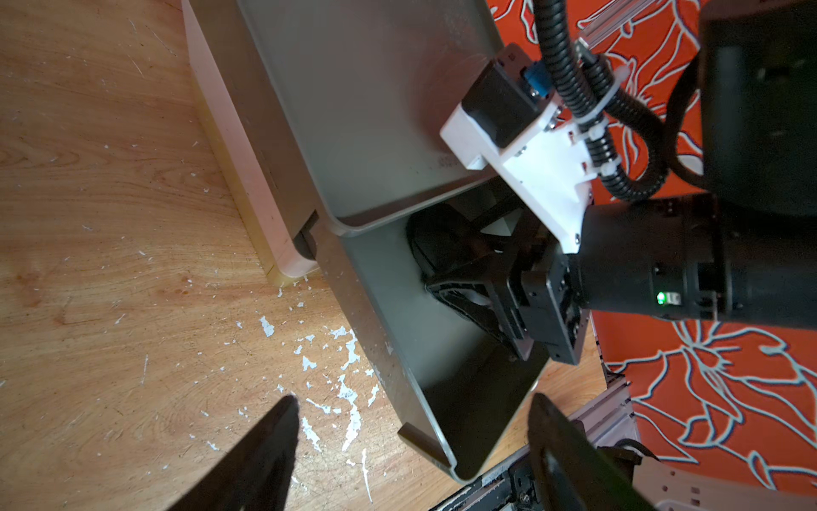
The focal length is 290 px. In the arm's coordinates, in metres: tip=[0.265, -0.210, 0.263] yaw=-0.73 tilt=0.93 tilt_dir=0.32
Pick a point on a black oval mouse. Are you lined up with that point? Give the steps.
Black oval mouse: at (427, 243)
Going straight down, the gripper lands at: (278, 365)
Offset right in the image: about 0.067 m
Offset up in the image: about 0.090 m
Image right, in the arm's axes = (cos(yaw), sin(yaw)) = (cos(-0.73), sin(-0.73)) = (0.745, -0.667)
Image up, in the arm's axes = (-sin(yaw), cos(yaw)) = (0.667, 0.745)
Move = offset right * image right + offset up * image up = 0.067 * (0.745, -0.667) + 0.090 * (0.667, 0.745) = (0.110, 0.022) m
New position = tip + move = (0.265, -0.210) + (0.110, 0.022) = (0.375, -0.188) m
Length of the move = sqrt(0.110^2 + 0.022^2) = 0.112 m
Lined up (within 0.02 m)? 0.112 >= 0.02, so no
